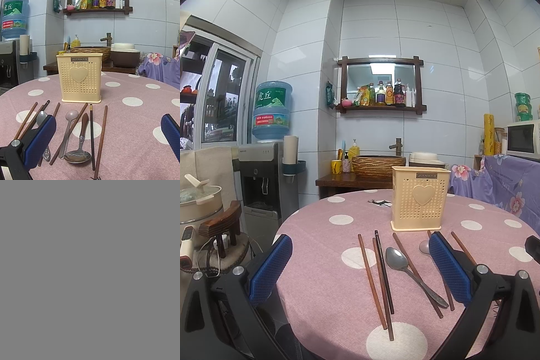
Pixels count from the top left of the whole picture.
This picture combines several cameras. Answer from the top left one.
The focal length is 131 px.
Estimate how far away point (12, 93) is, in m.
0.450
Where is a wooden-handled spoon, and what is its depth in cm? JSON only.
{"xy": [79, 155], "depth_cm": 18.5}
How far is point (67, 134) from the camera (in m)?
0.262
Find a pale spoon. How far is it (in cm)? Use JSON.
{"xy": [71, 114], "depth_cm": 32.3}
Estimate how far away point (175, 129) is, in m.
0.080
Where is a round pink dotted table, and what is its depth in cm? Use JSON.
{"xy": [140, 153], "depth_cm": 21.2}
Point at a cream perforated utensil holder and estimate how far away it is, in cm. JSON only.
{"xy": [80, 77], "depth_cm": 39.2}
